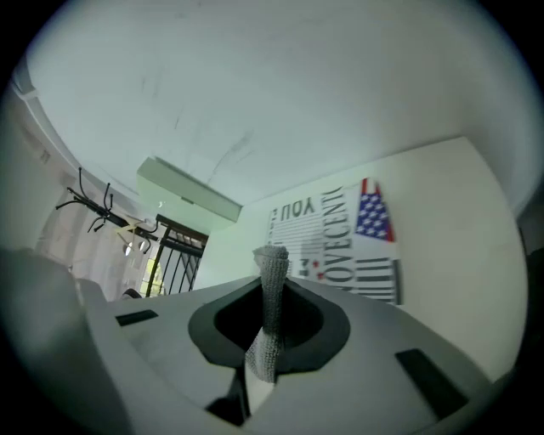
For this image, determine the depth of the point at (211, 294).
approx. 69 millimeters
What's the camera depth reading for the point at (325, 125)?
approx. 143 millimeters
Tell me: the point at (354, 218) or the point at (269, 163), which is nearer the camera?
the point at (354, 218)
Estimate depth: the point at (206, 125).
approx. 174 millimeters
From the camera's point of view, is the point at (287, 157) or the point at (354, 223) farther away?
the point at (287, 157)
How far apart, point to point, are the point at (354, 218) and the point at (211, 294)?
approx. 143 millimeters
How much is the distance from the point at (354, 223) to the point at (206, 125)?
approx. 256 millimeters
